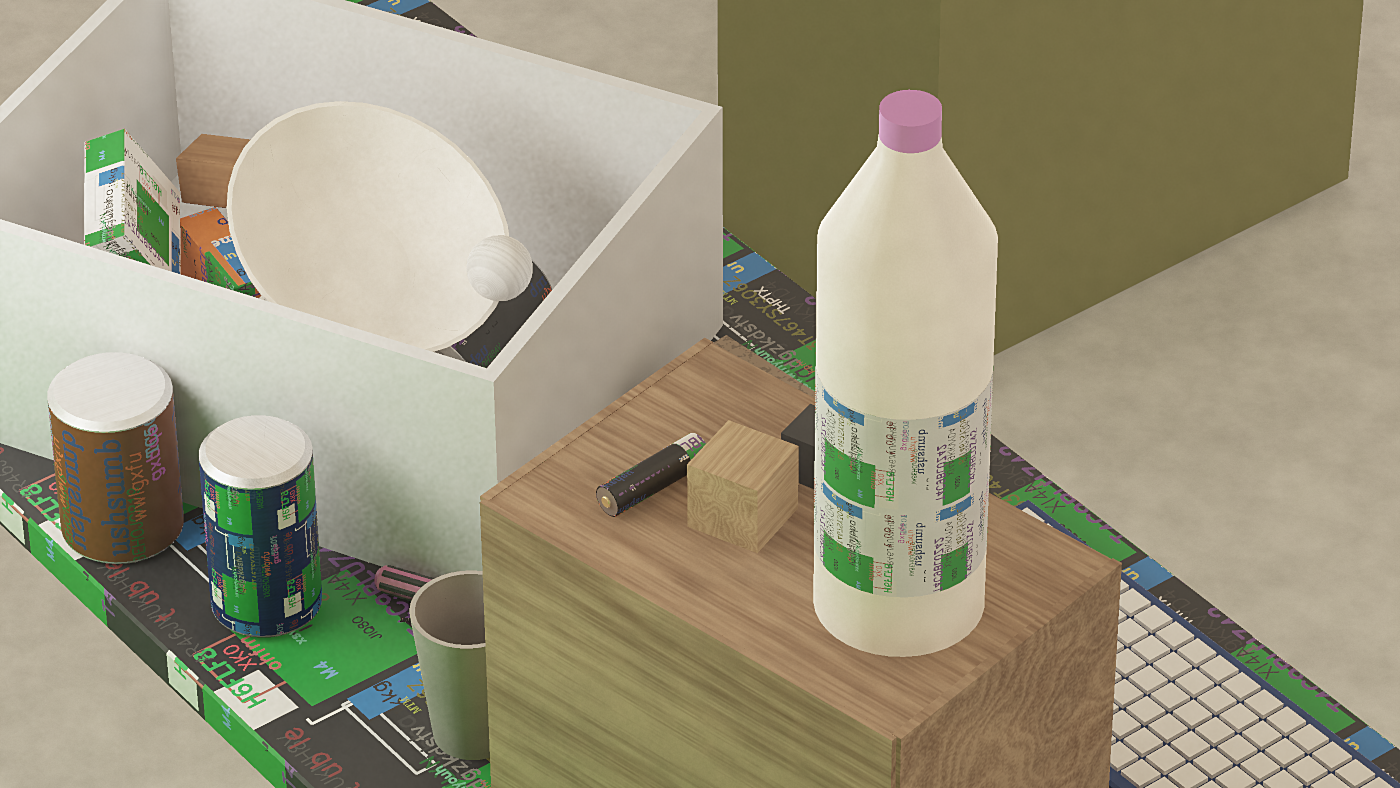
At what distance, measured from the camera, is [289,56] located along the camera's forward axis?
3419 millimetres

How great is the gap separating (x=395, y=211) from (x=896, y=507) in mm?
709

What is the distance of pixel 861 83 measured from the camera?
184.70 inches

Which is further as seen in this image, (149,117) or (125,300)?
(149,117)

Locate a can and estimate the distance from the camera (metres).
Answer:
(116, 457), 3.161 metres

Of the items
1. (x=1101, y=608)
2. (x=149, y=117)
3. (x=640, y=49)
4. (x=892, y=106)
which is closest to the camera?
(x=892, y=106)

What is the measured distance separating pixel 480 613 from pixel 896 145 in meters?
0.616

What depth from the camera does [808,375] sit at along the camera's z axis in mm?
3356

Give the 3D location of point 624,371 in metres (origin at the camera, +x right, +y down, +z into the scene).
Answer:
(-0.046, -0.014, 3.263)

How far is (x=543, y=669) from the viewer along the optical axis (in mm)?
2854

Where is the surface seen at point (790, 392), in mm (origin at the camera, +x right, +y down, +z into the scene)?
(49, -1, 2889)

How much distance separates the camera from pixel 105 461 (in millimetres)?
3163

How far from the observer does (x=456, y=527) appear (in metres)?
3.166

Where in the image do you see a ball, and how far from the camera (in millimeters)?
(499, 268), 3202 millimeters

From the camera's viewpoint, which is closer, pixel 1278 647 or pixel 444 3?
pixel 1278 647

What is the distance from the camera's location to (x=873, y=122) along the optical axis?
470.1 centimetres

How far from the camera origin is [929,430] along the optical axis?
8.629ft

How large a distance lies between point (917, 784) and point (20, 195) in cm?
88.0

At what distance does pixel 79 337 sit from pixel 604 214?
358mm
